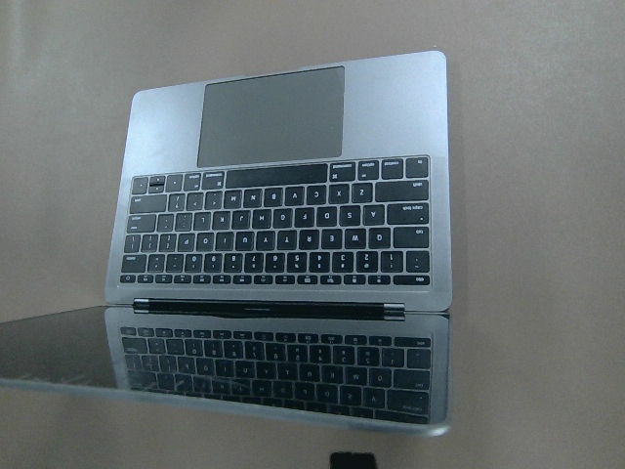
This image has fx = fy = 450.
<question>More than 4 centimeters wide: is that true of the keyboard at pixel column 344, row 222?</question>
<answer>Yes.</answer>
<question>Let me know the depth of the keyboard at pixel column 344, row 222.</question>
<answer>That's 0.359 meters.</answer>
